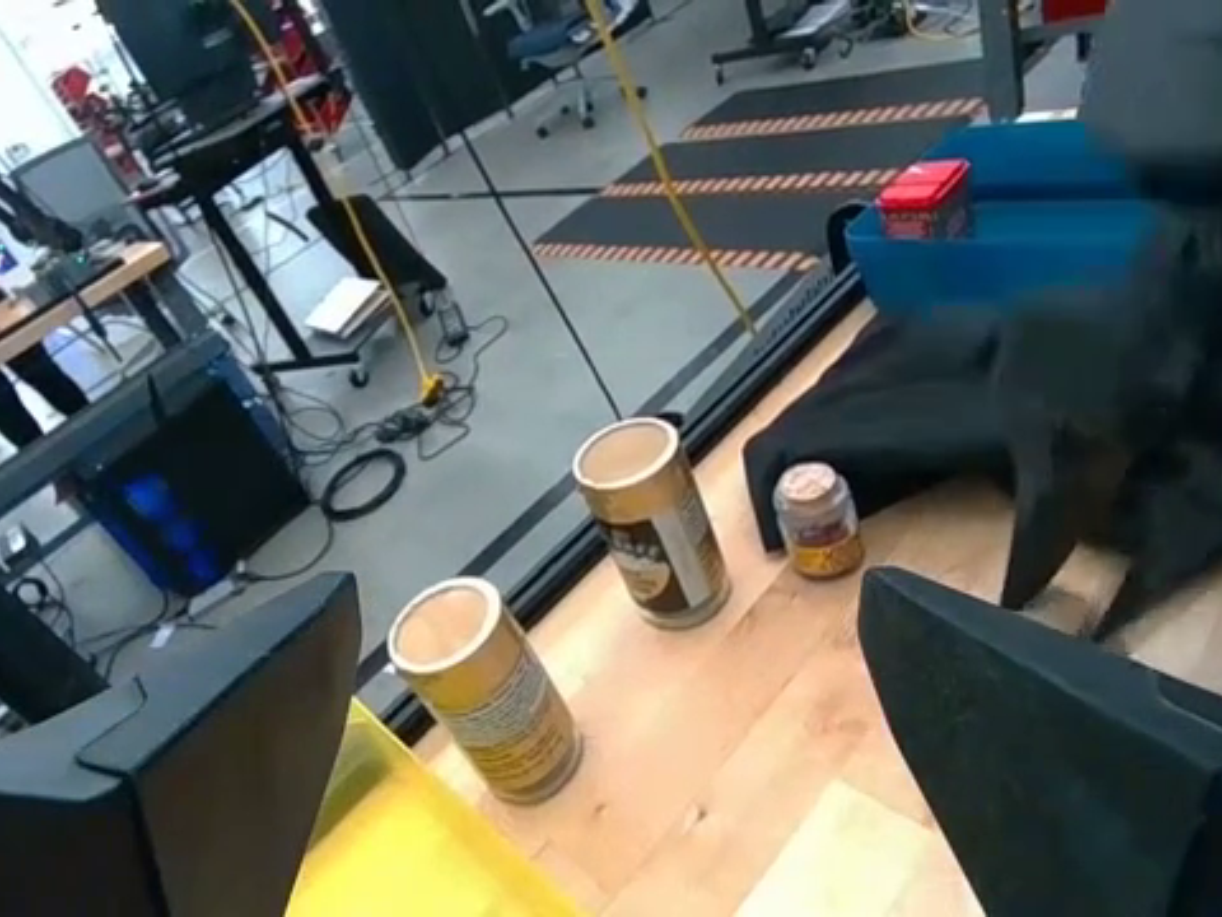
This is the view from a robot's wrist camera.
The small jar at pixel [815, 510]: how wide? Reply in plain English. The real width of the small jar at pixel [815, 510] is roughly 4.0 cm.
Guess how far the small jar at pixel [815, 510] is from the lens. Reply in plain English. From the viewpoint of this photo, the small jar at pixel [815, 510] is 43.6 cm away.
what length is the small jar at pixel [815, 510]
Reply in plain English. At full length, the small jar at pixel [815, 510] measures close to 6.5 cm.
